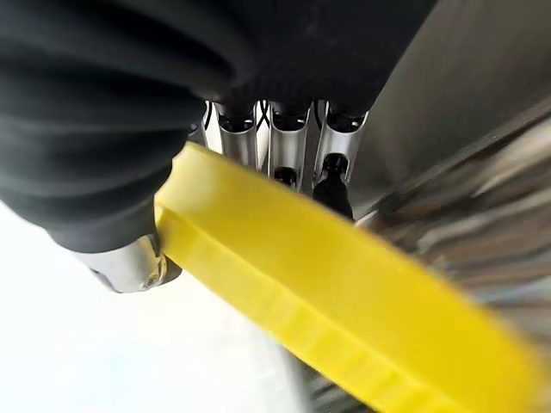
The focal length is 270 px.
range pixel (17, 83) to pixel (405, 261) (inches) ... 4
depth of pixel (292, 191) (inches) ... 4
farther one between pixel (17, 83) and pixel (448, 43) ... pixel (448, 43)
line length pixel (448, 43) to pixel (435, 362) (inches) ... 6
